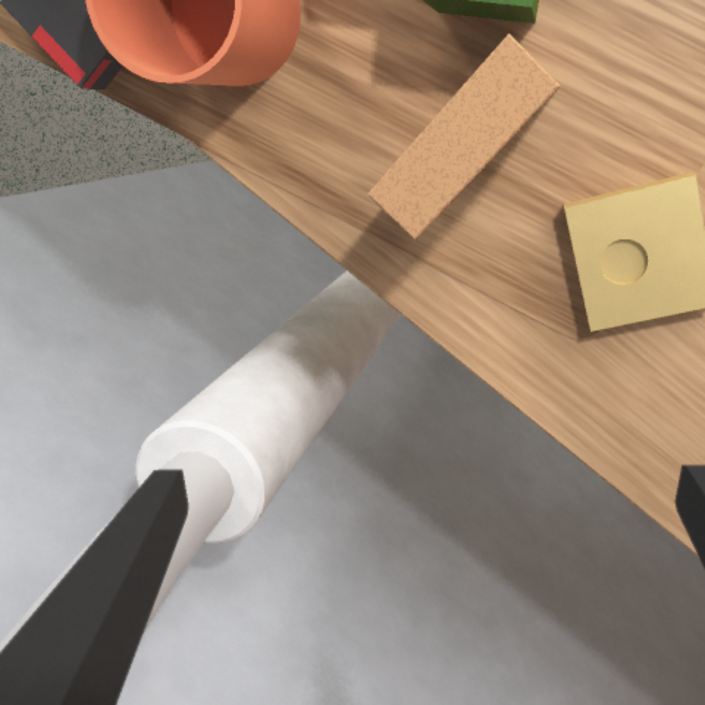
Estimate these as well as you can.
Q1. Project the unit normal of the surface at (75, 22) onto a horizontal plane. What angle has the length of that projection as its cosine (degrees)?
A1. 90°

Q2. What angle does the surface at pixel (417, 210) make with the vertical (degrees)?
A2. 90°

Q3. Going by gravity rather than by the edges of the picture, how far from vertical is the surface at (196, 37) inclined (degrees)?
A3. 90°

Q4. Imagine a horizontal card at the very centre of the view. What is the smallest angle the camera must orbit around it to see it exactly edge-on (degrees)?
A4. 66°

